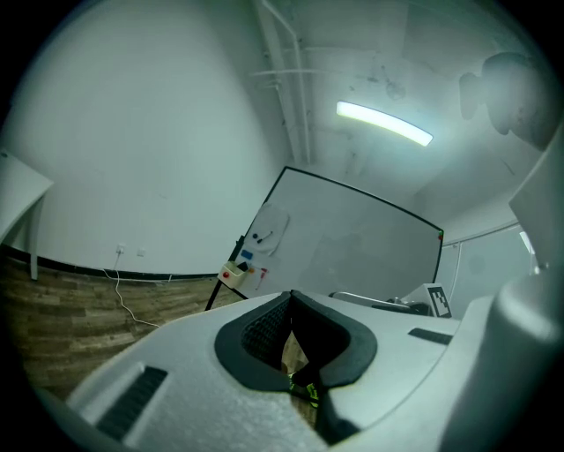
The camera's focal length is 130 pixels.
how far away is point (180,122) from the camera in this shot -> Approx. 0.95 m
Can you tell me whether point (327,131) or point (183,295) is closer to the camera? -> Point (183,295)
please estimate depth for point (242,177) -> Approx. 2.28 m
